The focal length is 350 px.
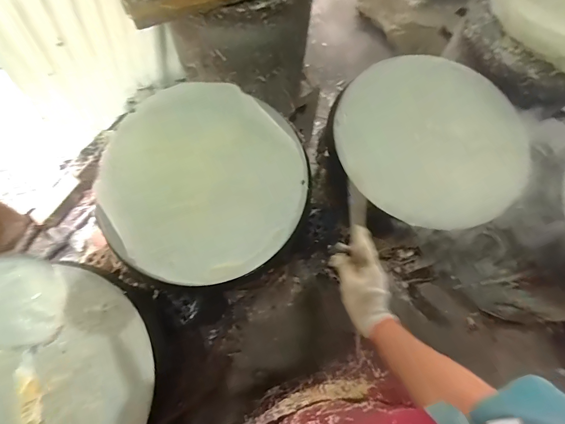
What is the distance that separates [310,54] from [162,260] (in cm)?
146.3

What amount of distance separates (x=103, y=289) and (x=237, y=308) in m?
0.782

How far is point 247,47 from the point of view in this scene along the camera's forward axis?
2.615ft

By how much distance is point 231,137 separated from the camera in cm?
66.8

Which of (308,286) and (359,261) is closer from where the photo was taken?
(359,261)

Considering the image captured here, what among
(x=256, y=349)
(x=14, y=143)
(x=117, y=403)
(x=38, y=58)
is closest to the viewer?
(x=117, y=403)

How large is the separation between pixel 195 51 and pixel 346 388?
78.5 cm

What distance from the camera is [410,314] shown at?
1342 mm

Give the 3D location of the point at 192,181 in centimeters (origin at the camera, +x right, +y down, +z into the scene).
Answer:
(-17.0, -5.7, 65.4)

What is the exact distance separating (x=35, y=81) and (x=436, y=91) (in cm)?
106.0

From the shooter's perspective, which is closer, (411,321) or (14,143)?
(411,321)

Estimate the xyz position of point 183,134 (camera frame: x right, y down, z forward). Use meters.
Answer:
(-0.190, -0.149, 0.663)

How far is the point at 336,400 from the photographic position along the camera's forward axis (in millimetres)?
492

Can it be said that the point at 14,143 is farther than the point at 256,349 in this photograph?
Yes

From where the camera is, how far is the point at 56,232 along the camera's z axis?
1426 mm

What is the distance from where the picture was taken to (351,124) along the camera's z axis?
672 mm

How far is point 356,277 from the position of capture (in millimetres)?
571

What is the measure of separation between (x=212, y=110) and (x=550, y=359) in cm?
154.7

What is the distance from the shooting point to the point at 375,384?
21.70 inches

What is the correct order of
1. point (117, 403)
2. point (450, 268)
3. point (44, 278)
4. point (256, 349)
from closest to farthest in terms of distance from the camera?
point (44, 278), point (117, 403), point (450, 268), point (256, 349)

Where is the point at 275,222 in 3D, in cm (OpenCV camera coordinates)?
(-1.4, 2.0, 65.1)

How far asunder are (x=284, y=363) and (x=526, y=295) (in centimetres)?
83.9

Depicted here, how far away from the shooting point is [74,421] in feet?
1.829
